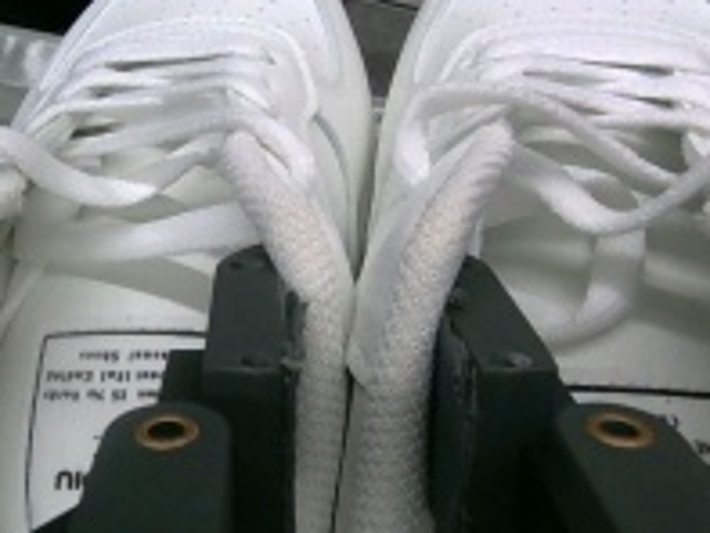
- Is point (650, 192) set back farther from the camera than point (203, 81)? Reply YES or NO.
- NO
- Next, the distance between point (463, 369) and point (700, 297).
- around 5.7 centimetres
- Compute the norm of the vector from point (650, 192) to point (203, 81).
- around 9.6 centimetres
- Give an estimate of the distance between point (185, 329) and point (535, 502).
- around 7.5 centimetres
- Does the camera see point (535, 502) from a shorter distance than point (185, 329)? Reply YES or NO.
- YES
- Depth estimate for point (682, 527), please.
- around 6.2 centimetres
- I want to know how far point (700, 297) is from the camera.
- around 12.1 centimetres
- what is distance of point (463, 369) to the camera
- around 8.1 centimetres
